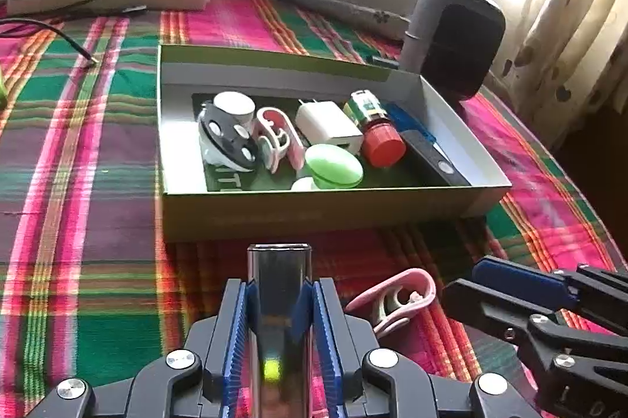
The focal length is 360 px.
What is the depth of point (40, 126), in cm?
20.1
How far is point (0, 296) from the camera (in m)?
0.12
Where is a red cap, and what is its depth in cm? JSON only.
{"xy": [382, 145], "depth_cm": 23.3}
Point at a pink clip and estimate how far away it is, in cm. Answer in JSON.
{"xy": [389, 315], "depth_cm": 15.5}
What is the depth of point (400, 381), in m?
0.07
